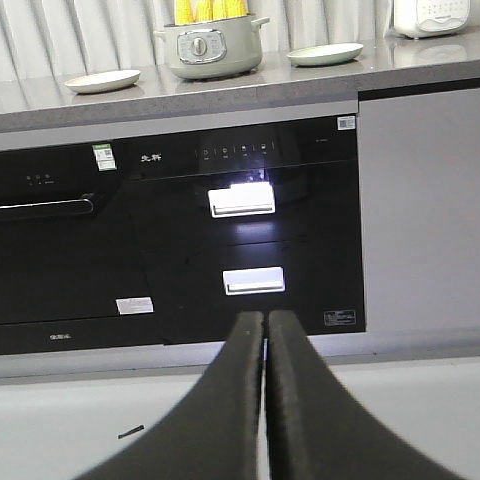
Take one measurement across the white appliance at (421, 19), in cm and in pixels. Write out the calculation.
Actual size ≈ 21.2 cm
Edge pixels: (394, 19), (468, 19)
Size in the image = 468 - 394 = 74 px
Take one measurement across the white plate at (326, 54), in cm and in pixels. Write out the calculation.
Actual size ≈ 17.4 cm
Edge pixels: (289, 58), (360, 51)
Size in the image = √((360 - 289)² + (58 - 51)²) = 71 px
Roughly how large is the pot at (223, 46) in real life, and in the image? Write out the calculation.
Actual size ≈ 24.1 cm
Edge pixels: (165, 54), (260, 42)
Size in the image = √((260 - 165)² + (54 - 42)²) = 96 px
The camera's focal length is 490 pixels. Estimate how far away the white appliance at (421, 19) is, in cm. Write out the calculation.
Depth = focal length × actual size / size in the image = 490 × 21.2 / 74 = 140.4 cm
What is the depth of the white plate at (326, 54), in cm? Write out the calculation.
Depth = focal length × actual size / size in the image = 490 × 17.4 / 71 = 120.1 cm
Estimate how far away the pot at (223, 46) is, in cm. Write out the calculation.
Depth = focal length × actual size / size in the image = 490 × 24.1 / 96 = 123.0 cm
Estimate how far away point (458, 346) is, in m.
1.414
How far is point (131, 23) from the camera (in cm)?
164.8
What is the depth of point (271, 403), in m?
0.102
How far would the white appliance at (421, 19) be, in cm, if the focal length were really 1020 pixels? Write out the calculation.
Depth = focal length × actual size / size in the image = 1020 × 21.2 / 74 = 292.2 cm
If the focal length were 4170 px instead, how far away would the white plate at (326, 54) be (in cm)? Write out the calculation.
Depth = focal length × actual size / size in the image = 4170 × 17.4 / 71 = 1021.9 cm
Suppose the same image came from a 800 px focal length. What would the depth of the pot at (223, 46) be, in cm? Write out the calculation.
Depth = focal length × actual size / size in the image = 800 × 24.1 / 96 = 200.8 cm
